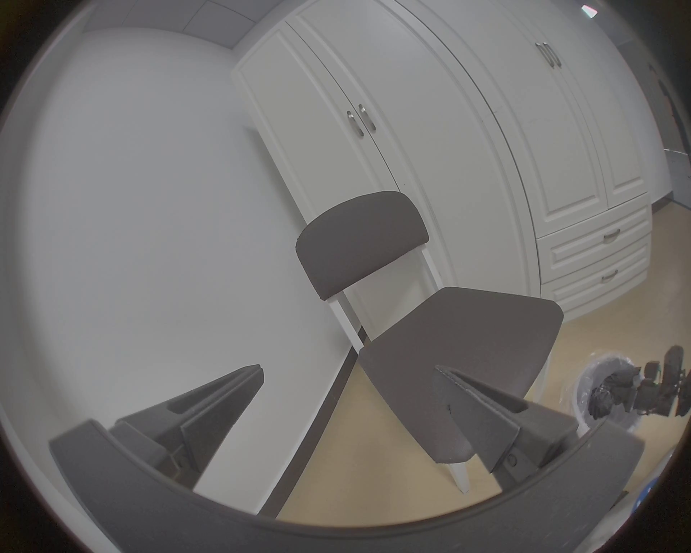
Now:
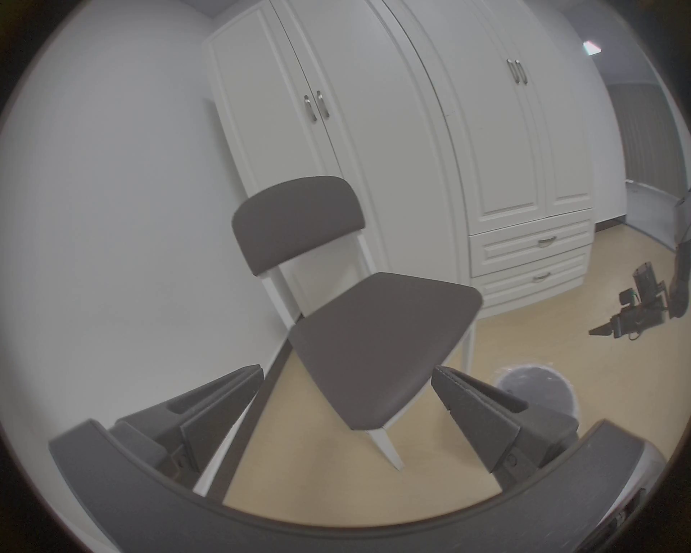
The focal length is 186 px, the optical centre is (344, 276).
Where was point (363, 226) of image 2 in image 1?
[426, 239]
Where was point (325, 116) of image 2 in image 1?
[371, 129]
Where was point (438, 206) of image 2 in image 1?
[501, 209]
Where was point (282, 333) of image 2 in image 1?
[344, 350]
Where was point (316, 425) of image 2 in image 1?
[379, 445]
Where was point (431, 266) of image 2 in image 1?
[499, 275]
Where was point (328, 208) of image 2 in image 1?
[391, 225]
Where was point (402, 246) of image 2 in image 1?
[467, 256]
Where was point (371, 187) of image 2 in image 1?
[429, 198]
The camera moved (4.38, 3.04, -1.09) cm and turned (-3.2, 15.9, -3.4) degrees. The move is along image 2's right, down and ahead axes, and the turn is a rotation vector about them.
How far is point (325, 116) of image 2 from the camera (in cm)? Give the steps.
Match in image 1: (371, 129)
Lens distortion: too large to triangulate
Estimated depth ≈ 51.7 cm
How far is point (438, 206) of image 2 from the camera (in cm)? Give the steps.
Match in image 1: (501, 209)
Lens distortion: too large to triangulate
Estimated depth ≈ 60.1 cm
